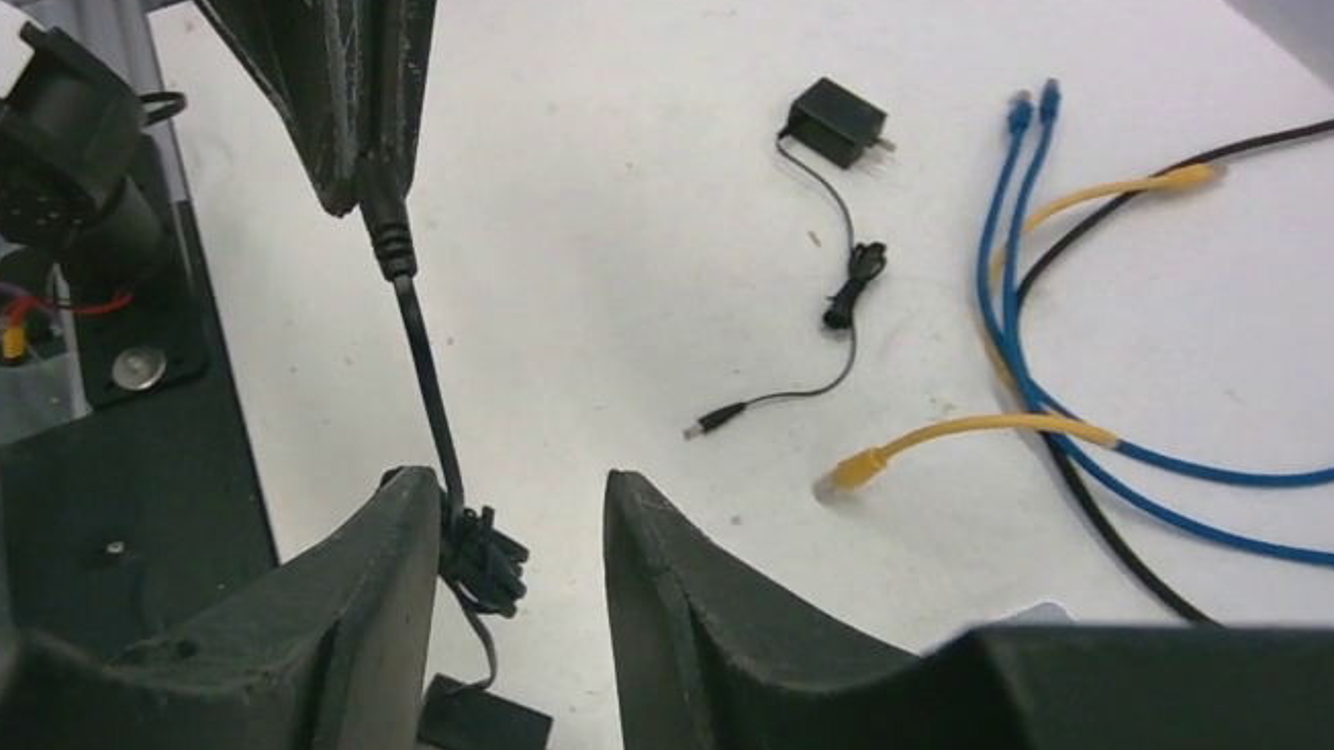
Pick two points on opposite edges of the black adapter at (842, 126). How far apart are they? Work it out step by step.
Actual span ≈ 4.2 cm
Edge pixels: (827, 158), (858, 96)
Span in pixels = √((858 − 827)² + (158 − 96)²) = 69 px
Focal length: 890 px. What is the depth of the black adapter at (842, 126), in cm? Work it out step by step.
Distance = focal length × actual span ÷ span in pixels = 890 × 4.2 ÷ 69 = 54.2 cm
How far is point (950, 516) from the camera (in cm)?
44.1
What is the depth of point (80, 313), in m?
0.527
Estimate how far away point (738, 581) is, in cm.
9.4
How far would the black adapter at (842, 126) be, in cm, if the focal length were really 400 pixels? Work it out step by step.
Distance = focal length × actual span ÷ span in pixels = 400 × 4.2 ÷ 69 = 24.3 cm
